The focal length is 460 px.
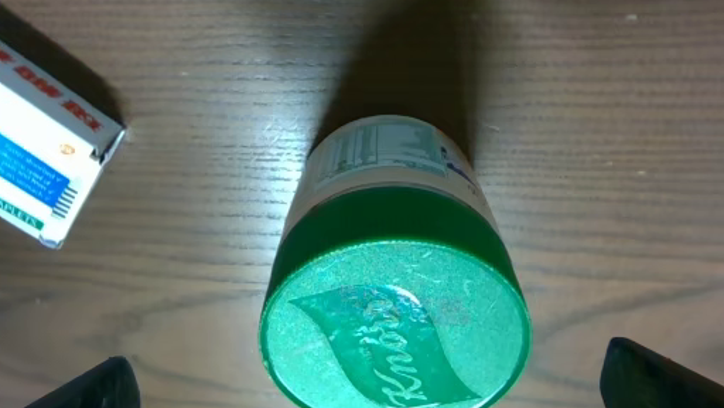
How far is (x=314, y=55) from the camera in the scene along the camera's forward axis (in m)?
0.161

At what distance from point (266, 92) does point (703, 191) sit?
0.569 ft

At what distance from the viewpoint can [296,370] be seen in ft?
0.362

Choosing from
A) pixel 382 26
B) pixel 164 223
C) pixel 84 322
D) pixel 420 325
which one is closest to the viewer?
pixel 420 325

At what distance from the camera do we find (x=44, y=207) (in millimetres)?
160

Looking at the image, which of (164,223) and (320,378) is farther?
(164,223)

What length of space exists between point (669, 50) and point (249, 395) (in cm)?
24.7

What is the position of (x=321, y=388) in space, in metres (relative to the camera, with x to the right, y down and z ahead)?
(-0.010, 0.046, 0.112)

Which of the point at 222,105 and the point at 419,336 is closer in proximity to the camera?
the point at 419,336

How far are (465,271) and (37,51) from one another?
16.6cm

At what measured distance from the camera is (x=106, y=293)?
0.216 metres

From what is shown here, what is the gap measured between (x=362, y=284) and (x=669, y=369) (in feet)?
0.192

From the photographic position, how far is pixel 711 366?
226 millimetres

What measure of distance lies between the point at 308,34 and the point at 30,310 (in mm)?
194

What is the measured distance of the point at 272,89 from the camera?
167 mm

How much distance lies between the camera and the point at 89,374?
0.268 ft

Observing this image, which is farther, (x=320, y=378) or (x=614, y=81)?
(x=614, y=81)

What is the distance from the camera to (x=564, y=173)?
17.9 cm

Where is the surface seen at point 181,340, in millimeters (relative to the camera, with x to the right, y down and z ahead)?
(-91, 69, 229)

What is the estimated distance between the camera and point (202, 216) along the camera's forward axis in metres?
0.193

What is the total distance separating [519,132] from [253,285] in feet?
0.432

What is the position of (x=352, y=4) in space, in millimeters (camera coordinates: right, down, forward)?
(-3, -65, 153)

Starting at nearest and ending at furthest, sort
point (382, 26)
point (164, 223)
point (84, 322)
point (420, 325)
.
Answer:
point (420, 325)
point (382, 26)
point (164, 223)
point (84, 322)
